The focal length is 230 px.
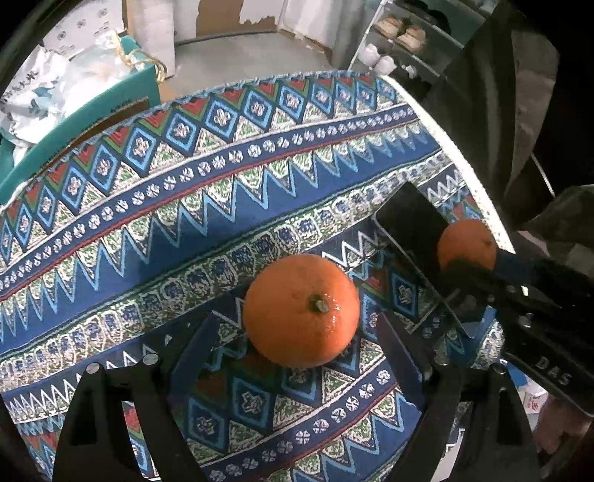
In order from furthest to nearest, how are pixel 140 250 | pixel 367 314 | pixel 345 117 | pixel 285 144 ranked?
pixel 345 117 → pixel 285 144 → pixel 367 314 → pixel 140 250

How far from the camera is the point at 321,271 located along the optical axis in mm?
110

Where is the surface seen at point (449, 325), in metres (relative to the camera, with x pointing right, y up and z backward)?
(0.141, -0.069, -0.166)

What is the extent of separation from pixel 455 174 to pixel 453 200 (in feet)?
0.127

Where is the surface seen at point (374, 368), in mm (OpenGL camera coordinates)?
(58, -87, -144)

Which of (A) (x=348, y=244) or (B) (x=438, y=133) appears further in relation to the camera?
(B) (x=438, y=133)

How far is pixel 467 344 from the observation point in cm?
16.0

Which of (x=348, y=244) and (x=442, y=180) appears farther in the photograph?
(x=442, y=180)

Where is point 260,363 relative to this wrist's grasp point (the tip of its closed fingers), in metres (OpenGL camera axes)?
(-0.022, -0.038, -0.002)

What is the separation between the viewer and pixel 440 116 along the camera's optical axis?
1.435 feet

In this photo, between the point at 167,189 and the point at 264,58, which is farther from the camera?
the point at 264,58

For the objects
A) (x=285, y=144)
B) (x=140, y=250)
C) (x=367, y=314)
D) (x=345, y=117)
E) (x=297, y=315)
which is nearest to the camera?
(x=297, y=315)

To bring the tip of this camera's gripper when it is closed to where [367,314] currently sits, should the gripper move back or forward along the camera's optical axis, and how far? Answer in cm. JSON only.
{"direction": "forward", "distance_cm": 2.8}

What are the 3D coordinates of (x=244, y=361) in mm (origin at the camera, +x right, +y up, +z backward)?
(-33, -71, -130)

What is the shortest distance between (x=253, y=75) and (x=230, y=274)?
1.004 metres

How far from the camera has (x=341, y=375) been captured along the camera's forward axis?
0.139m

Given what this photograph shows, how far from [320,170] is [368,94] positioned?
0.480 ft

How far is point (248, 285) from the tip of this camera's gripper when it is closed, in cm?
3.7

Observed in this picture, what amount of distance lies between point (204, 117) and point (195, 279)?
0.134m

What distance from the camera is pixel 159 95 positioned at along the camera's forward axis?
10.29 inches

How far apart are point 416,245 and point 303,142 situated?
13.4 cm

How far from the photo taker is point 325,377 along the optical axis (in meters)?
0.136

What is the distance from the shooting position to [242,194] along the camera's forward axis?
6.44 inches

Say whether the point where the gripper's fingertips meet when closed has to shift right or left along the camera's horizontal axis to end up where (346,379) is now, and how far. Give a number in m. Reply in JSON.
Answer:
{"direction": "right", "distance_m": 0.036}

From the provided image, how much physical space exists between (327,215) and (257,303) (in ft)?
0.323

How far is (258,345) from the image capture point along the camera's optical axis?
10.8cm

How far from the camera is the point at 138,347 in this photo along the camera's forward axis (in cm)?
11.3
